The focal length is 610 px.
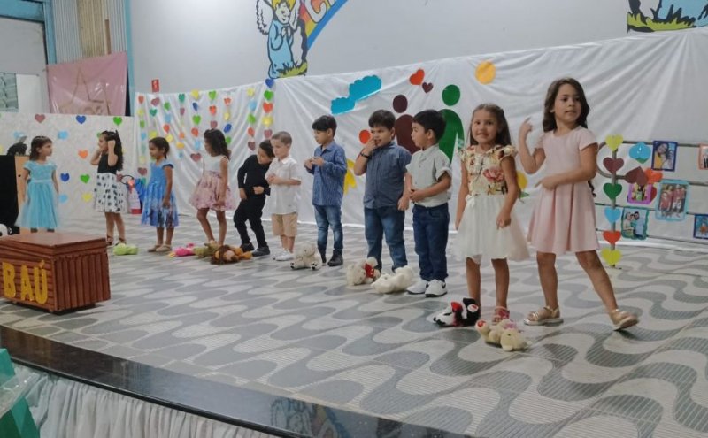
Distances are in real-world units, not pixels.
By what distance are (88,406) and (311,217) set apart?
631 cm

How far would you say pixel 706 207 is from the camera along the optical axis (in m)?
5.55

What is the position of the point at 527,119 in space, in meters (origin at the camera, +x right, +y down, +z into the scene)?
(0.95, -0.54, 3.32)

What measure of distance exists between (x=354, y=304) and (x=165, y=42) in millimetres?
8813

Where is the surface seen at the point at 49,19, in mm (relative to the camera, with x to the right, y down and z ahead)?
(-6662, -4371, 13328)

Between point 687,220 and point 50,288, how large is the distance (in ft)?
17.4

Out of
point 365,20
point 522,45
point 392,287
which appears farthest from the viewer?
point 365,20

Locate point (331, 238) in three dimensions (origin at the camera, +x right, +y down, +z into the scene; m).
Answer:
(-0.26, 0.22, 7.00)

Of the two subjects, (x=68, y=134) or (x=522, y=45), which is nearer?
(x=522, y=45)

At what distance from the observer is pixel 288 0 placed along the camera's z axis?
9.10m

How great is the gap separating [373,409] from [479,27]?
231 inches

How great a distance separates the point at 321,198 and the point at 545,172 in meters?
2.42

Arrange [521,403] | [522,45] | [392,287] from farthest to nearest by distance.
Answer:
[522,45] → [392,287] → [521,403]

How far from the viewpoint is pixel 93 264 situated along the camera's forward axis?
156 inches

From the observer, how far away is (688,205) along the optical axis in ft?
18.5

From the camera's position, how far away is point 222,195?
233 inches

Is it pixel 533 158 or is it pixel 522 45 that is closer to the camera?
pixel 533 158

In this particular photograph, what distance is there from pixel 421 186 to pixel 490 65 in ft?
10.7

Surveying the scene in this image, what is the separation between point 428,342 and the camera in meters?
3.12

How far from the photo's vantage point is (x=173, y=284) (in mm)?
4727

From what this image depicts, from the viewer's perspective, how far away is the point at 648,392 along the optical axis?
2.42m

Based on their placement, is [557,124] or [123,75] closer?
[557,124]

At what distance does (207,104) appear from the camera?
32.1 ft
